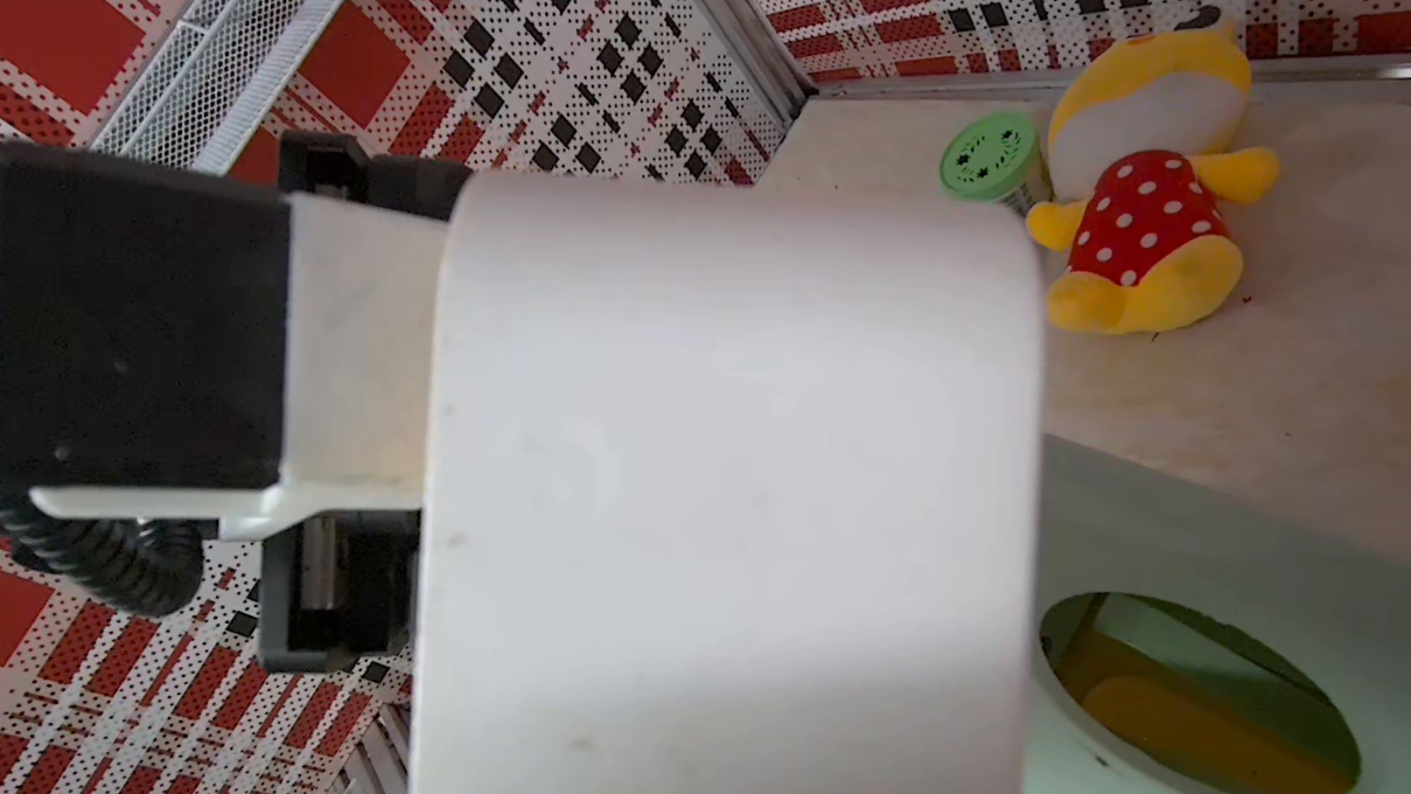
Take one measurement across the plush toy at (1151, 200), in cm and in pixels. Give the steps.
Real size ≈ 17.0 cm
Endpoints: (1107, 50), (1189, 324)
Size in pixels = sqrt((1189 - 1107)^2 + (324 - 50)^2) = 286 px
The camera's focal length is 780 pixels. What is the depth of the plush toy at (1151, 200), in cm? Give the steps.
Distance from the camera = focal length * real size / size in pixels = 780 * 17.0 / 286 = 46.4 cm
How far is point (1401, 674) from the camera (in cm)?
18.8
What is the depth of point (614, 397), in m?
0.070
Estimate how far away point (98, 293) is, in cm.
7.0
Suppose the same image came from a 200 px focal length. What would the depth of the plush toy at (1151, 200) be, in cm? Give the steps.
Distance from the camera = focal length * real size / size in pixels = 200 * 17.0 / 286 = 11.9 cm
